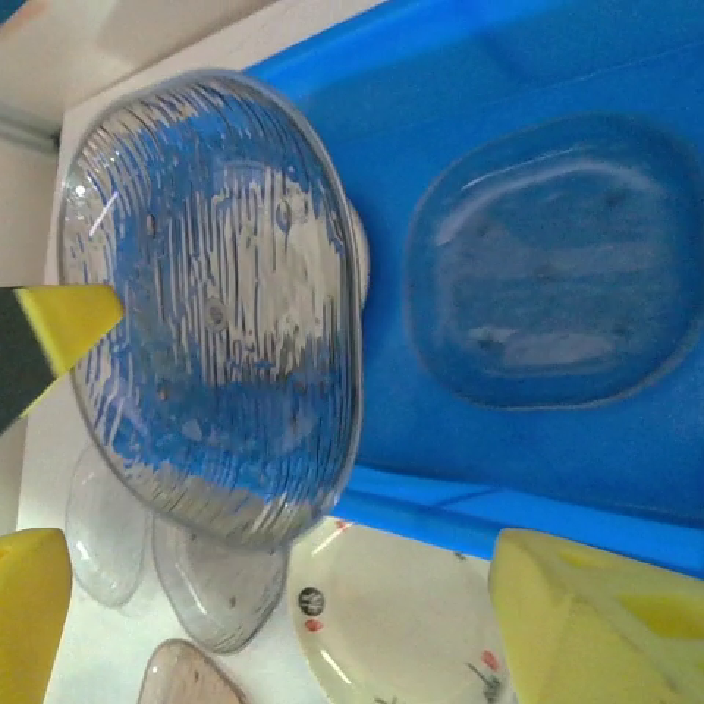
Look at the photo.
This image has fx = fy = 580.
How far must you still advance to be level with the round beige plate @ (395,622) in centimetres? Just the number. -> 16.3
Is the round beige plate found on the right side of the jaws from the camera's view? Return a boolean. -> True
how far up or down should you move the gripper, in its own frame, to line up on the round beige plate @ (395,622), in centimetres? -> 22.3 down
